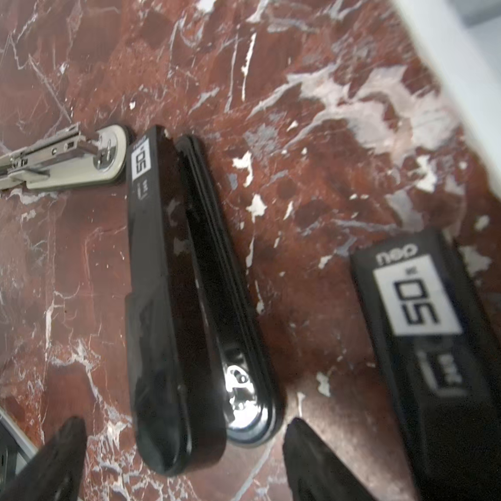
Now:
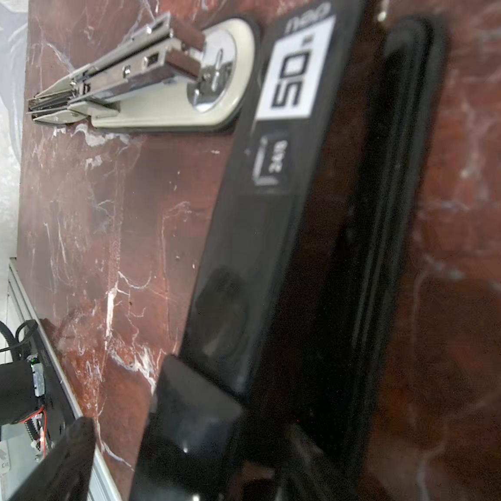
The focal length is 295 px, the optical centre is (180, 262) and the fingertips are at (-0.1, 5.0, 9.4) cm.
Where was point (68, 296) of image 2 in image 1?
[6, 332]
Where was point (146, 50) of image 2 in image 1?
[65, 140]
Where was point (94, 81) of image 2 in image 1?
[30, 157]
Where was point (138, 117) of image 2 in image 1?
[64, 178]
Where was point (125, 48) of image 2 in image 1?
[52, 138]
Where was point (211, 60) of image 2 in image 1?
[104, 145]
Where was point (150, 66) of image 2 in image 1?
[69, 148]
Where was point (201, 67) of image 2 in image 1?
[99, 149]
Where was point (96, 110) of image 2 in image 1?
[31, 176]
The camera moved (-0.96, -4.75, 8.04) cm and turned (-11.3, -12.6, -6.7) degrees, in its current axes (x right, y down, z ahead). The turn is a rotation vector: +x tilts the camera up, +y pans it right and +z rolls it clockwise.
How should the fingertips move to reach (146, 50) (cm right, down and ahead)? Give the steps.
In image 1: (65, 140)
Lens distortion: small, but non-square pixels can throw off triangulation
Estimated depth ≈ 12.2 cm
Right of the camera ≈ -1.4 cm
Down from the camera ≈ -8.3 cm
From the fingertips = (right, down, depth) - fingertips = (-1.4, -8.3, 12.2) - (-0.1, 5.0, 9.4) = (-1.3, -13.3, 2.8) cm
Would closing now pinch that exact spot? no
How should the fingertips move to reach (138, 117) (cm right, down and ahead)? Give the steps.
In image 1: (64, 178)
Lens distortion: small
With the camera's turn undone = (64, 178) rotated by (11.3, 12.6, 6.7) degrees = (142, 108)
Parallax in y = 108 - 117 = -9 px, too small to triangulate
Estimated depth ≈ 16.9 cm
Right of the camera ≈ -2.4 cm
Down from the camera ≈ -7.8 cm
From the fingertips = (right, down, depth) - fingertips = (-2.4, -7.8, 16.9) - (-0.1, 5.0, 9.4) = (-2.3, -12.8, 7.5) cm
Would closing now pinch that exact spot? no
